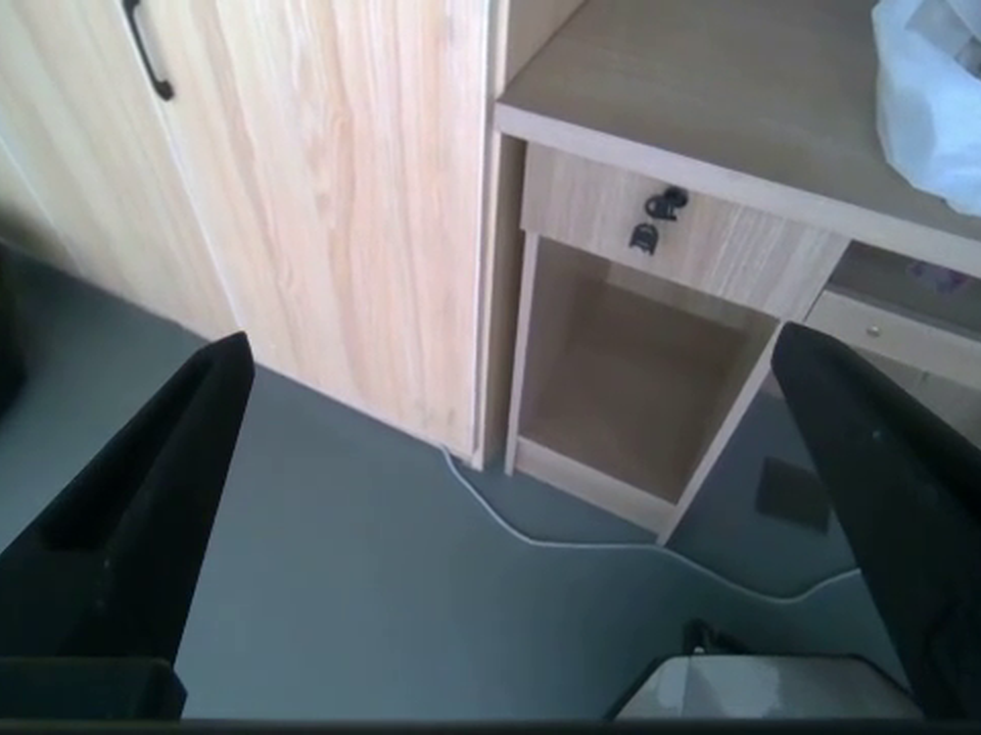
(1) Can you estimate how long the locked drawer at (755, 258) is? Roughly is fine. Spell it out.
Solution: Twenty-nine centimetres.
